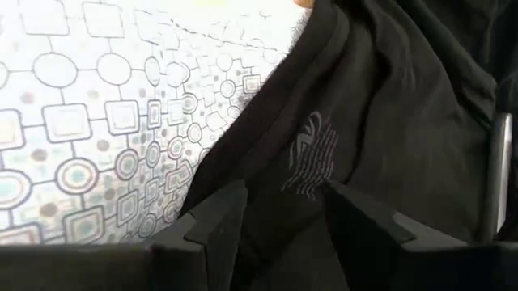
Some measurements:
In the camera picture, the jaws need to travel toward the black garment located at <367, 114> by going up.
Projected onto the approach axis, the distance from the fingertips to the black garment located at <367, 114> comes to 6.7 cm.
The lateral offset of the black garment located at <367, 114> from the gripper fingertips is 5.7 cm to the right.
